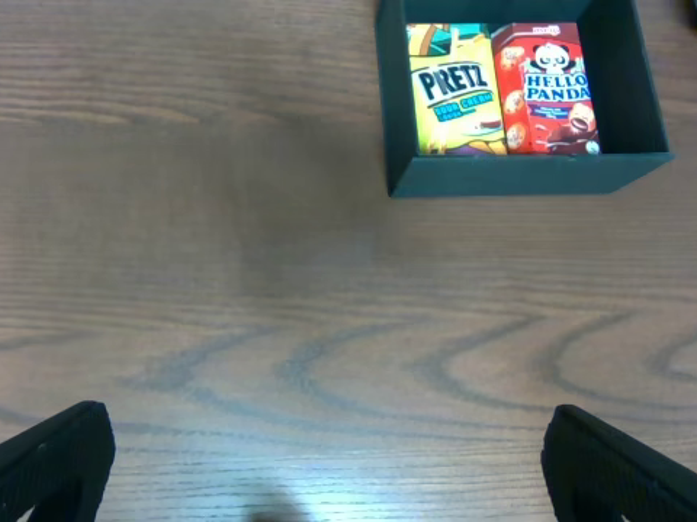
If a wipe transition reveals the image starting from the right edge, is the gripper revealed after or before the yellow packet at (458, 109)?

after

Taking the yellow packet at (458, 109) as zero, is the gripper's sideways error toward the camera's left or right?

left

